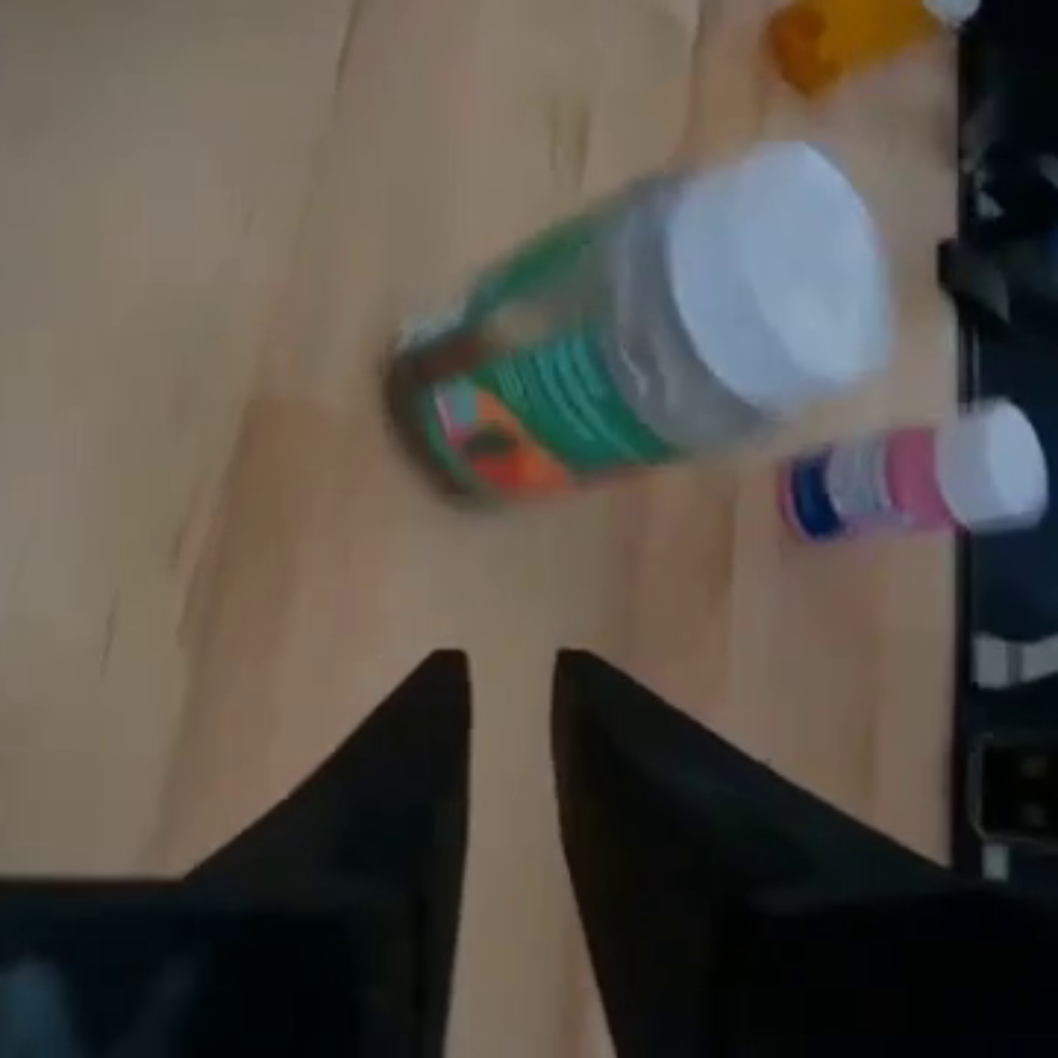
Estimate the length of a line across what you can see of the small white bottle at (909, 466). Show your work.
Physical size ≈ 3.5 cm
Edges: (902, 429), (923, 530)
Apparent size = √((923 - 902)² + (530 - 429)²) = 103 px
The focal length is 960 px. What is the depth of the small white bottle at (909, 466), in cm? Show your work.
Depth = focal length · physical size / apparent size = 960 · 3.5 / 103 = 32.6 cm
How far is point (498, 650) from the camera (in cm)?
26.9
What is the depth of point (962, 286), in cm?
45.3
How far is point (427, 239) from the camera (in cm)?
27.6
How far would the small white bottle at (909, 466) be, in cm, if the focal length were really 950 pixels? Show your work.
Depth = focal length · physical size / apparent size = 950 · 3.5 / 103 = 32.3 cm
